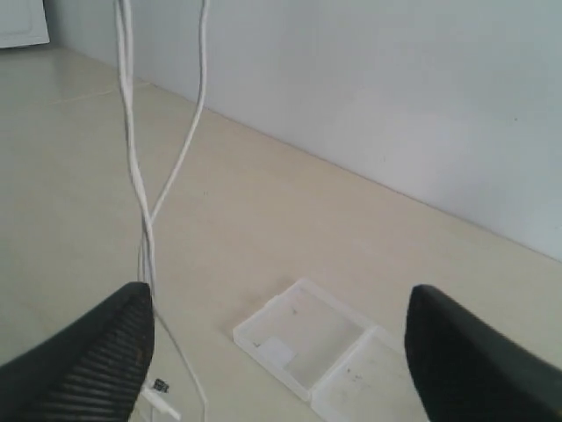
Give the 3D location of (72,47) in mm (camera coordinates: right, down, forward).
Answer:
(-573, -407, 1210)

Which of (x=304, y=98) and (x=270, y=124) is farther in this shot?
(x=270, y=124)

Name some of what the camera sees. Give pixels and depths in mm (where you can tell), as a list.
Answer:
- case (333, 346): 419 mm
- cable (129, 133)

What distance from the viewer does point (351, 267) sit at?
52.2cm

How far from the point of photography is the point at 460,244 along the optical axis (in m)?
0.580

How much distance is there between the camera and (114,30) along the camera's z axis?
1.043 metres

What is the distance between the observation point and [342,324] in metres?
0.443

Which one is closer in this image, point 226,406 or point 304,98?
point 226,406

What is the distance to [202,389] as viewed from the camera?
371mm

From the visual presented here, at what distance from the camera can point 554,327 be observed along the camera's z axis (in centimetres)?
46.6

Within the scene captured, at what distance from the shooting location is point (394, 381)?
0.392 metres

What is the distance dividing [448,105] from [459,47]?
0.246 feet

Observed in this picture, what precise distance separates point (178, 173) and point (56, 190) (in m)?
0.170

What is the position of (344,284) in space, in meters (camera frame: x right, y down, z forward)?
(0.074, 0.103, 0.495)

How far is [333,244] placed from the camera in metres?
0.556

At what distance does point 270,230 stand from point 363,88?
26.5cm

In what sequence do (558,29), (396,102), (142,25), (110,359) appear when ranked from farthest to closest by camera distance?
(142,25)
(396,102)
(558,29)
(110,359)

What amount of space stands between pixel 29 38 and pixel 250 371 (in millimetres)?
1190
